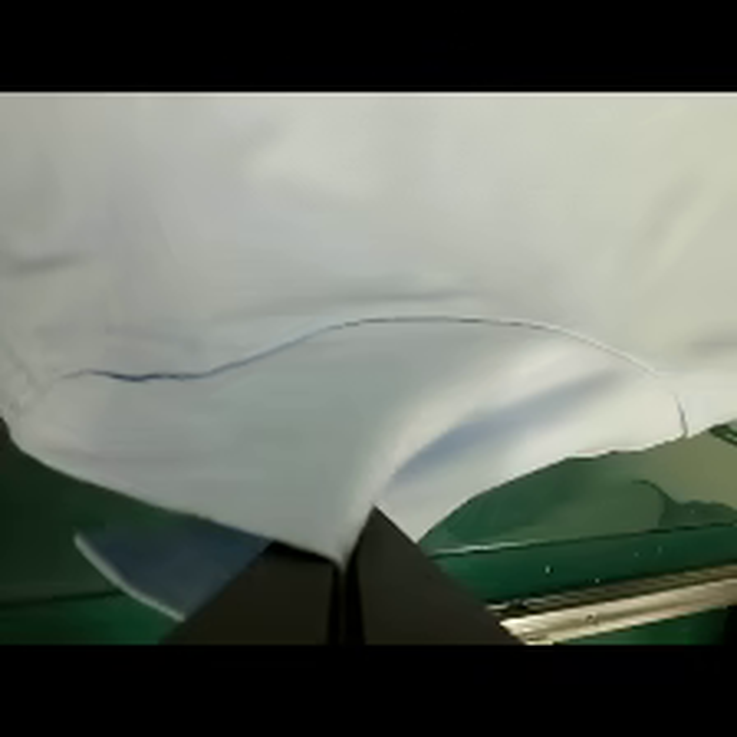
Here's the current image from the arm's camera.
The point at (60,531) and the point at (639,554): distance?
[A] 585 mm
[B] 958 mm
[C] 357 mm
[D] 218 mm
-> C
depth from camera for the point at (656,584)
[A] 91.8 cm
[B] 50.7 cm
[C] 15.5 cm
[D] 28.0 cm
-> B
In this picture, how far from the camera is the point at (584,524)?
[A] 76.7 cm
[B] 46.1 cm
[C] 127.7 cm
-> B
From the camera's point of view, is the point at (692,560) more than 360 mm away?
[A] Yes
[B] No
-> A
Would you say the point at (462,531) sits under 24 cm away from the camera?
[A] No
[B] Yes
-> A
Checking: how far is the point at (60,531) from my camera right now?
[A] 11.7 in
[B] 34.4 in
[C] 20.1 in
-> A
